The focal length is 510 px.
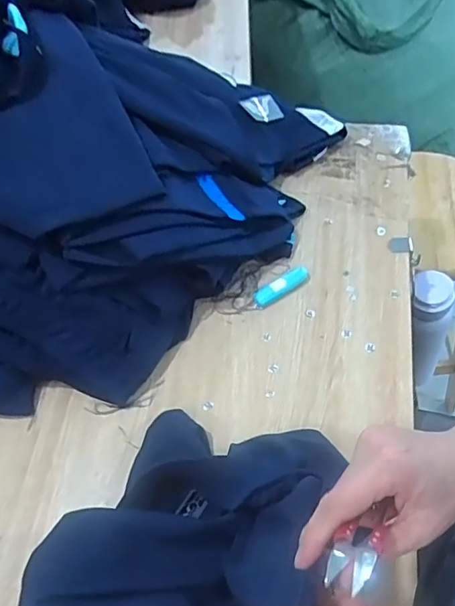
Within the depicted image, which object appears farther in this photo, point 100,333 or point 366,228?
point 366,228

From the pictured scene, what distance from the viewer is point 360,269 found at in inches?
24.12

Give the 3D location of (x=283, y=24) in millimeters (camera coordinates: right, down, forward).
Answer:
(172, -654, 1491)

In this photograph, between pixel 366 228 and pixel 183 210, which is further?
pixel 366 228

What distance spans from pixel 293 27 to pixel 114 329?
1.199 m

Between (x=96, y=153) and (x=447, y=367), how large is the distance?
891mm

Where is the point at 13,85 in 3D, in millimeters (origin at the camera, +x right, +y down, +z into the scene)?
(-170, -170, 562)

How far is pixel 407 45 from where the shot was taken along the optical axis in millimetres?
1488

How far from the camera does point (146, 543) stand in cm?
39.5

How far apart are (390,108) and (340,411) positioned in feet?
4.389

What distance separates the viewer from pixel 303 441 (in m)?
0.461

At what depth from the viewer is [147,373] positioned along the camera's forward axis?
56.9 cm

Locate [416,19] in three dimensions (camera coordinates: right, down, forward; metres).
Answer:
(0.515, -0.705, 1.480)

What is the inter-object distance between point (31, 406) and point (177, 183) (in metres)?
0.272

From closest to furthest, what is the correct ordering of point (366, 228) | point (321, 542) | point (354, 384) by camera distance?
1. point (321, 542)
2. point (354, 384)
3. point (366, 228)

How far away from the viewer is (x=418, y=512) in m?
0.260

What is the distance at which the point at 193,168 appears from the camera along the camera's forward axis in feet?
1.997

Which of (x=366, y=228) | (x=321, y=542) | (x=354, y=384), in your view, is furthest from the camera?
(x=366, y=228)

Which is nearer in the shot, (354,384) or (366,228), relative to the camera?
(354,384)

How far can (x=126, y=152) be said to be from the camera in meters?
0.567

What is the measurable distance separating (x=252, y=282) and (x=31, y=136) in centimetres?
23.7

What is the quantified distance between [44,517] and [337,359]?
32.9cm

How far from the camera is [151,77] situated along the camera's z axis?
2.058 ft
